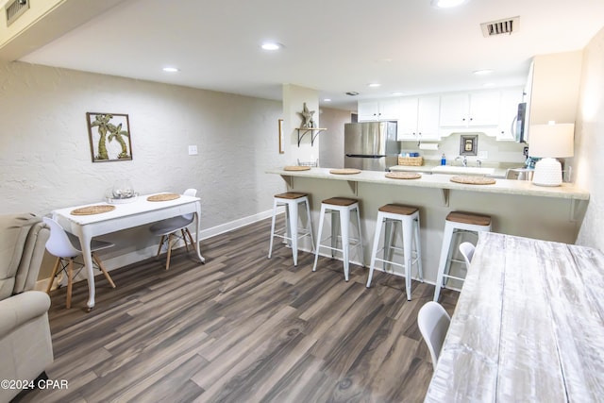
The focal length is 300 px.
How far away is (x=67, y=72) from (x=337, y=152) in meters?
5.39

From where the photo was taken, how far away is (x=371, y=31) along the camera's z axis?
1968mm

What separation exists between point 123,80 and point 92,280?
6.94 feet

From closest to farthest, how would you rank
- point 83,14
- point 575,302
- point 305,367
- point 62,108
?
point 575,302 → point 83,14 → point 305,367 → point 62,108

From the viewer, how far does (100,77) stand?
10.3ft

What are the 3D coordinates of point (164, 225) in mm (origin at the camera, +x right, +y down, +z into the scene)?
(-1557, 268, 3457)

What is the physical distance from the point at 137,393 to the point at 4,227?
3.94 ft

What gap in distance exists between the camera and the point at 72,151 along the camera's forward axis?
3002 millimetres

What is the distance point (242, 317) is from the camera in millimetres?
2438

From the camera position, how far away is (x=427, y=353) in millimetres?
1987

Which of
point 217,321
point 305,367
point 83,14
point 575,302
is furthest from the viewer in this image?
point 217,321

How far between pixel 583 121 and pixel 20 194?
457 centimetres

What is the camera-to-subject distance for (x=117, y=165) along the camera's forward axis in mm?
3350

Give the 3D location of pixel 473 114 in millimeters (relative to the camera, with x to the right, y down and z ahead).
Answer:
(2554, -1295, 4547)

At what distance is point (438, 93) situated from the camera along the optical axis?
4.79 metres

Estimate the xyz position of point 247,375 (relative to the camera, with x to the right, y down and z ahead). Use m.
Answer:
(-0.33, 1.05, 1.84)

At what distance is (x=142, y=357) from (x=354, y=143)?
4.45 m

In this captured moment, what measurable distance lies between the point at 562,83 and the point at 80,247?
4.41 m

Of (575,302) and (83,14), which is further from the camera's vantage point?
(83,14)

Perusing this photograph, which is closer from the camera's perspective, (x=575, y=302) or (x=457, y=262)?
(x=575, y=302)

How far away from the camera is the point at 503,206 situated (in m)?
2.54

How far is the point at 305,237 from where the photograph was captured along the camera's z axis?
384cm

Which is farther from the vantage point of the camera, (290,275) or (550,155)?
(290,275)
